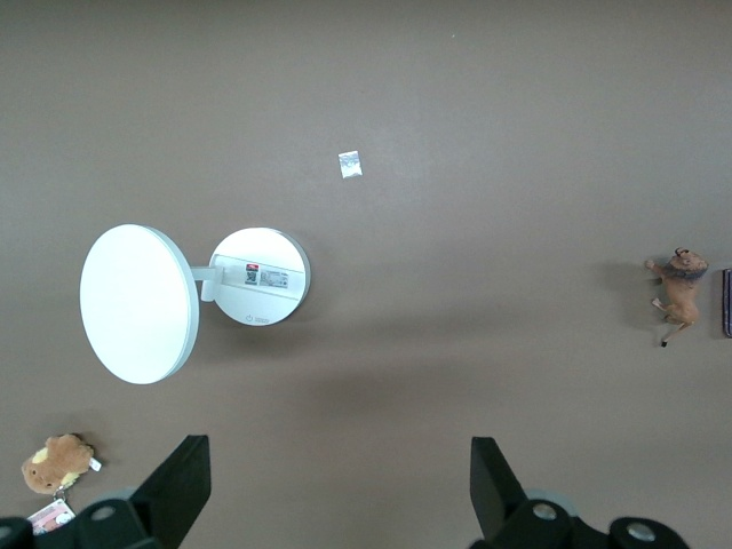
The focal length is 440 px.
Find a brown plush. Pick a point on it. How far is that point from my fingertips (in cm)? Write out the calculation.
Where the fingertips would meet: at (341, 447), depth ≈ 16.4 cm
Brown plush: at (57, 463), depth ≈ 55.4 cm
Ahead = object depth - fingertip depth = 55.4 - 16.4 = 39.0 cm
Right of the fingertips ≈ -38.3 cm
Down from the fingertips ≈ 17.0 cm
Distance = sqrt(ahead^2 + right^2 + down^2) = sqrt(39.0^2 + (-38.3)^2 + 17.0^2) = 57.2 cm
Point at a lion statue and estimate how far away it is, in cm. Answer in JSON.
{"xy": [677, 293], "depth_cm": 52.5}
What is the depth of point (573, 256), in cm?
55.0
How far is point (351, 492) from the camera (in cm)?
59.1
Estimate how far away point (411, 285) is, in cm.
55.7
